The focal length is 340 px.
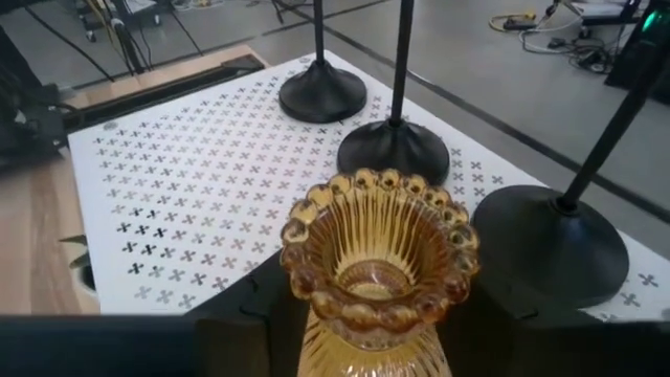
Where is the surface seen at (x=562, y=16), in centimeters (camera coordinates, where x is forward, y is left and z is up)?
(278.9, -187.7, 143.8)

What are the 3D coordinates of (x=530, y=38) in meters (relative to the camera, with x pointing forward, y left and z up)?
(2.610, -1.505, 1.175)

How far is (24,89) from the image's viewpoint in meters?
0.483

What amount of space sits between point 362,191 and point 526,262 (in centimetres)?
10.6

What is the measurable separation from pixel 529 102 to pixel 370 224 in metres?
2.293

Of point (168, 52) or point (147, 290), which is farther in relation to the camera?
point (168, 52)

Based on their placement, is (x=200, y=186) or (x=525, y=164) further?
(x=525, y=164)

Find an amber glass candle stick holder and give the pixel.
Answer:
(375, 262)

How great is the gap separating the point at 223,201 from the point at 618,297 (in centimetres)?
19.9

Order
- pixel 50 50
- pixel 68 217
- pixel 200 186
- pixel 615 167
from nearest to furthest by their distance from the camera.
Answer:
pixel 200 186
pixel 68 217
pixel 615 167
pixel 50 50

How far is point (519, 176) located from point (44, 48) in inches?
147.44

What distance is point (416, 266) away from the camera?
0.290ft

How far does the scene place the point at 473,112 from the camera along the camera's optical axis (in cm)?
195.7

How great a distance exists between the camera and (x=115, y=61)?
2614 millimetres

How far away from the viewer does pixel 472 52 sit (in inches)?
97.63

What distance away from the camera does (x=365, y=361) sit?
9.0cm

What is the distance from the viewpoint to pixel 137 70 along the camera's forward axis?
1.227m

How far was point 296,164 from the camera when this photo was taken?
0.715ft
